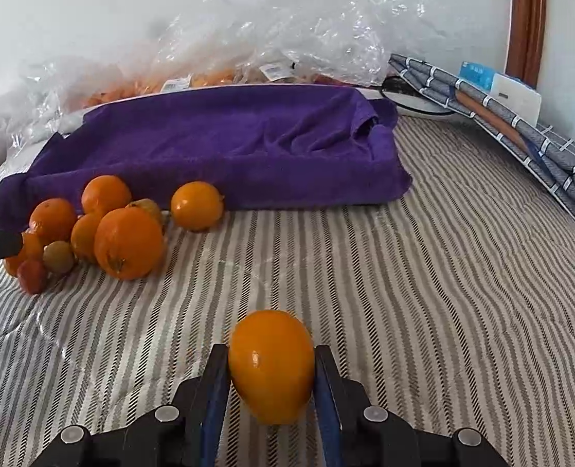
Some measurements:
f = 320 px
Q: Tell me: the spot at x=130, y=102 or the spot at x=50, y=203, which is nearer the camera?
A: spot at x=50, y=203
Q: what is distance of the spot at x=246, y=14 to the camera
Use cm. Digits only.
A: 43.0
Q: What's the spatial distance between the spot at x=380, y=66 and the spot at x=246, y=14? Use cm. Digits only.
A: 24.6
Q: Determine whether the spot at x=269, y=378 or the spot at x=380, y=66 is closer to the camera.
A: spot at x=269, y=378
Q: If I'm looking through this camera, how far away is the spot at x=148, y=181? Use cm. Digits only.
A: 21.1
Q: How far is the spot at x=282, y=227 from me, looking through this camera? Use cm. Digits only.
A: 20.9
